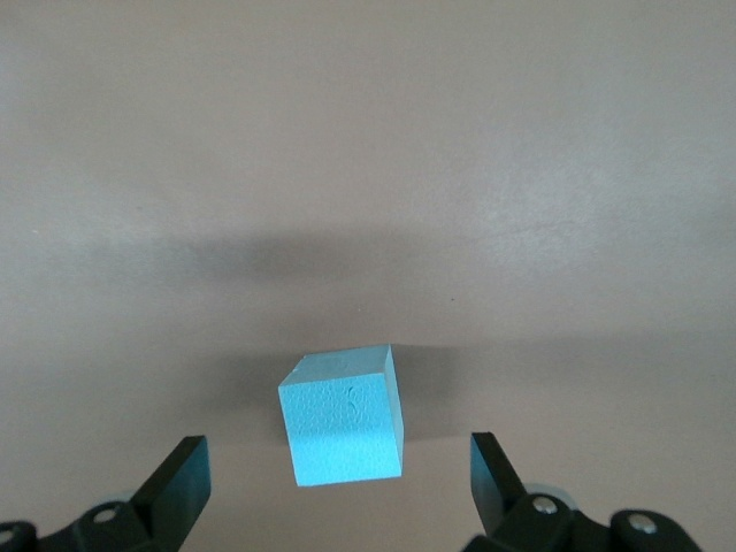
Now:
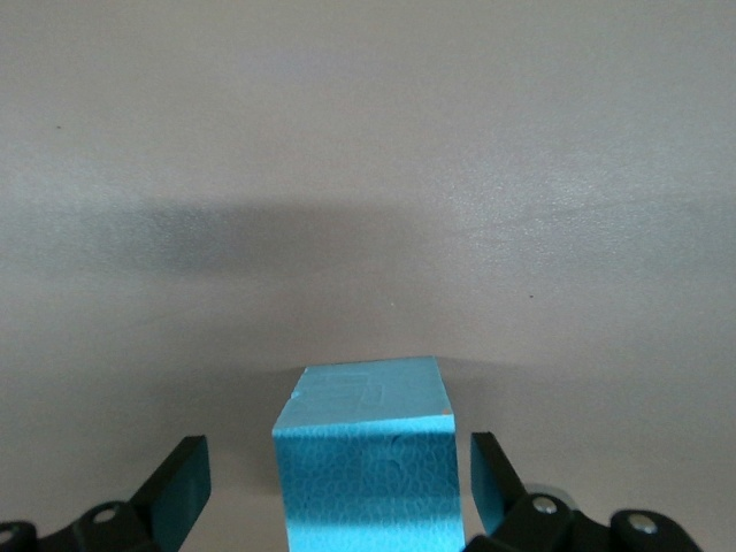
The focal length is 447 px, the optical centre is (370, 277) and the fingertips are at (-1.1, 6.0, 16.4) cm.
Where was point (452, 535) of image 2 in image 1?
[388, 445]
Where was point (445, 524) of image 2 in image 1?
[384, 440]
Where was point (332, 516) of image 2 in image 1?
[316, 438]
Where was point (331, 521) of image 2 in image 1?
[316, 440]
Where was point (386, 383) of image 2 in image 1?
[352, 360]
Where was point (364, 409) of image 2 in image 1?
[334, 373]
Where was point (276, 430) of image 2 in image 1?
[280, 387]
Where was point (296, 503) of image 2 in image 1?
[293, 431]
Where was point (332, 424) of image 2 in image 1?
[313, 382]
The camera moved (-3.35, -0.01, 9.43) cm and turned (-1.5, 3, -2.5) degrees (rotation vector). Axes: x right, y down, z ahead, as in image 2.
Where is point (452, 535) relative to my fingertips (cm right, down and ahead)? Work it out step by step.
In image 1: (388, 445)
Lens distortion: small
With the camera's turn undone = (388, 445) rotated by (1.5, -3, 2.5) degrees = (358, 432)
Disparity in y = 432 - 535 = -103 px
Pixels from centre = 432 - 277 = 155 px
Depth = (focal length * move down - pixels from centre * move ahead) / disparity = (447 * (-0.01) - 155 * 9.43) / (-103) = (-4.47 - 1461.65) / (-103) = -1466.12 / (-103) = 14.2 cm
Right of the camera = (x - centre x) * depth / focal length = (452 - 370) * 14.2 / 447 = 2.6 cm
Down from the camera = (y - centre y) * depth / focal length = (535 - 277) * 14.2 / 447 = 8.2 cm
From the fingertips = (right, down, depth) - fingertips = (2.6, 8.2, 14.2) - (-1.1, 6.0, 16.4) = (3.7, 2.2, -2.2) cm
If I closed now, would that point be between the fingertips? no
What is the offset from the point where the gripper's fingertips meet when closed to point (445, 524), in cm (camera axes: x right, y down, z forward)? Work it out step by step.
In image 1: (384, 440)
Lens distortion: small
With the camera's turn undone = (384, 440) rotated by (1.5, -3, 2.5) degrees = (354, 427)
Disparity in y = 427 - 524 = -97 px
Pixels from centre = 427 - 277 = 150 px
Depth = (focal length * move down - pixels from centre * move ahead) / disparity = (447 * (-0.01) - 150 * 9.43) / (-97) = (-4.47 - 1414.5) / (-97) = -1418.97 / (-97) = 14.6 cm
Right of the camera = (x - centre x) * depth / focal length = (445 - 370) * 14.6 / 447 = 2.4 cm
Down from the camera = (y - centre y) * depth / focal length = (524 - 277) * 14.6 / 447 = 8.1 cm
From the fingertips = (right, down, depth) - fingertips = (2.4, 8.1, 14.6) - (-1.1, 6.0, 16.4) = (3.5, 2.1, -1.8) cm
If I closed now, would that point be between the fingertips? no
